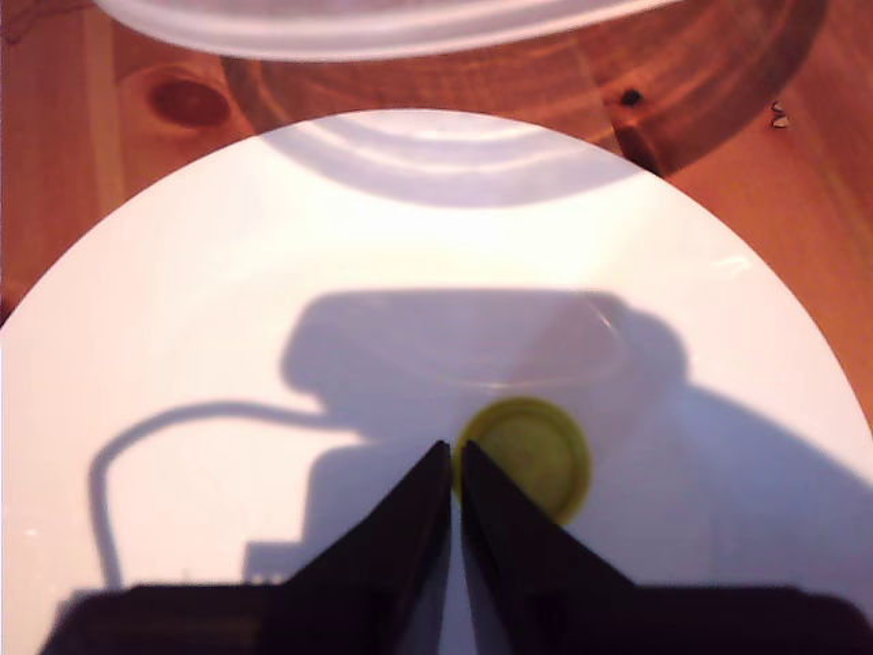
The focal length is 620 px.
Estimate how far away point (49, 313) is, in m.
0.150
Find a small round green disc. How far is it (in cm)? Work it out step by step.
Pixel: (525, 457)
Edges: (460, 436), (591, 474)
Size in pixels = sqrt((591 - 460)**2 + (474 - 436)**2) = 136 px
True size ~ 3.1 cm
Depth = focal length * true size / size in pixels = 620 * 3.1 / 136 = 14.1 cm
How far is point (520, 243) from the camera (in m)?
0.157
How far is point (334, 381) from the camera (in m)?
0.153
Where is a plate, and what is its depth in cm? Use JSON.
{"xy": [205, 341], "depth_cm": 15.6}
